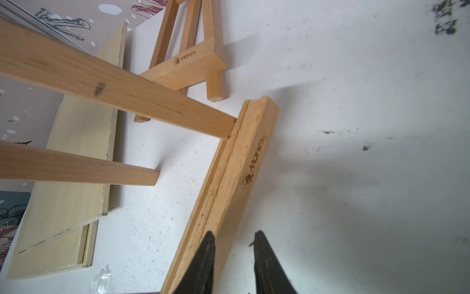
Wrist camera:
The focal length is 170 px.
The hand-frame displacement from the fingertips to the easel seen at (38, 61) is 8 cm left, 9 cm up and 1 cm forward.
